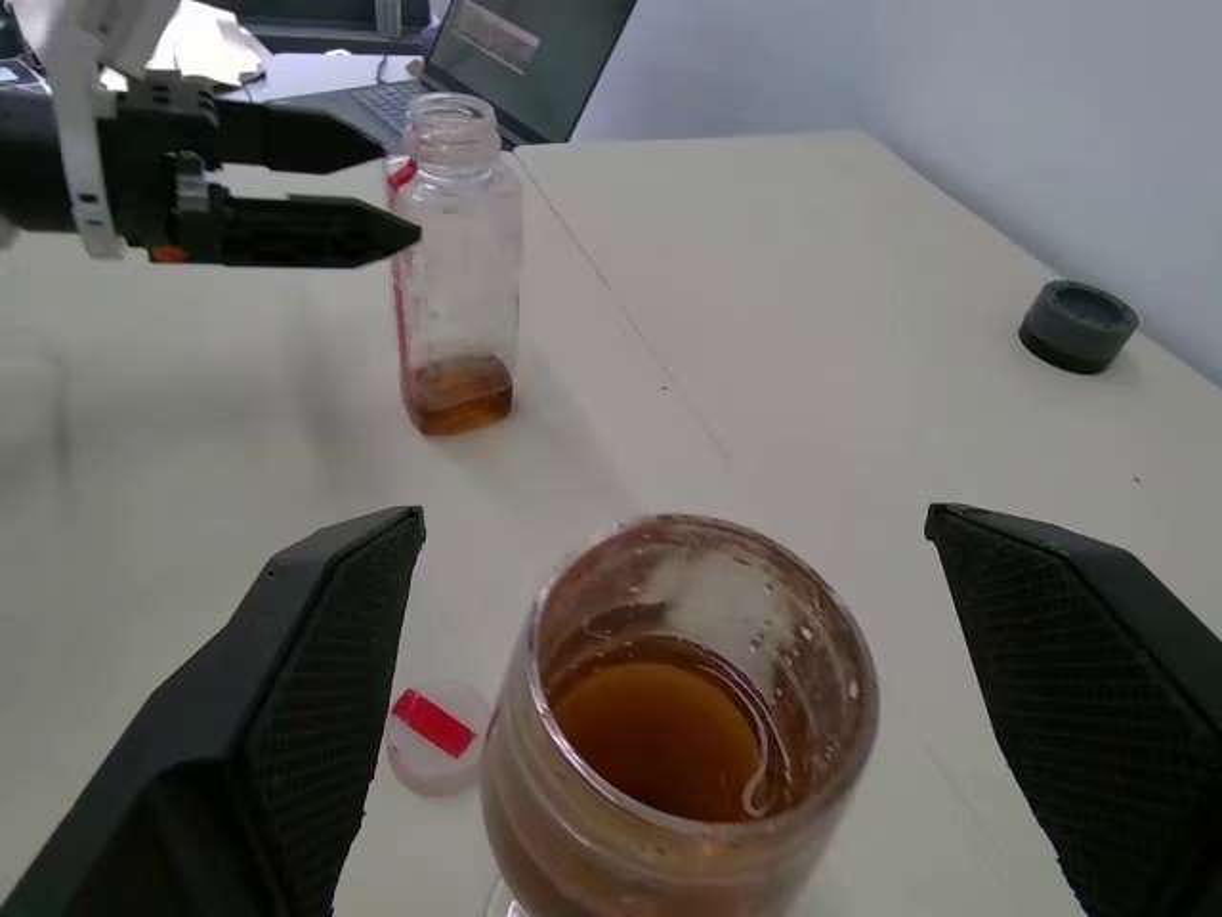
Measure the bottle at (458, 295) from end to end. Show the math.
Real size ~ 16.2 cm
Opposite edges: (450, 95), (465, 431)
Apparent size = sqrt((465 - 450)**2 + (431 - 95)**2) = 336 px
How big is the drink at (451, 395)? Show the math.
Real size ~ 5.6 cm
Opposite edges: (405, 404), (512, 385)
Apparent size = sqrt((512 - 405)**2 + (404 - 385)**2) = 109 px
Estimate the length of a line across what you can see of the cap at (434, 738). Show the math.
Real size ~ 4.0 cm
Opposite edges: (422, 793), (448, 681)
Apparent size = sqrt((448 - 422)**2 + (793 - 681)**2) = 115 px
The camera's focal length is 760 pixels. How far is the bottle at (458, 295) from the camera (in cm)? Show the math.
Depth = focal length * real size / apparent size = 760 * 16.2 / 336 = 36.6 cm
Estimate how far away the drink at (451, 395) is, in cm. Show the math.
Depth = focal length * real size / apparent size = 760 * 5.6 / 109 = 39.0 cm
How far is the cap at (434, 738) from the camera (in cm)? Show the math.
Depth = focal length * real size / apparent size = 760 * 4.0 / 115 = 26.4 cm
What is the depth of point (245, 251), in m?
0.296
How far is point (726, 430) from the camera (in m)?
0.433
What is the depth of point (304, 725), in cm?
6.5
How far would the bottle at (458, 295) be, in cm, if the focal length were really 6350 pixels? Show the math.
Depth = focal length * real size / apparent size = 6350 * 16.2 / 336 = 306.2 cm
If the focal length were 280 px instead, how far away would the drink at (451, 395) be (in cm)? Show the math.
Depth = focal length * real size / apparent size = 280 * 5.6 / 109 = 14.4 cm
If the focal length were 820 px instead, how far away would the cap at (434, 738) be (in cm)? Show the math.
Depth = focal length * real size / apparent size = 820 * 4.0 / 115 = 28.5 cm
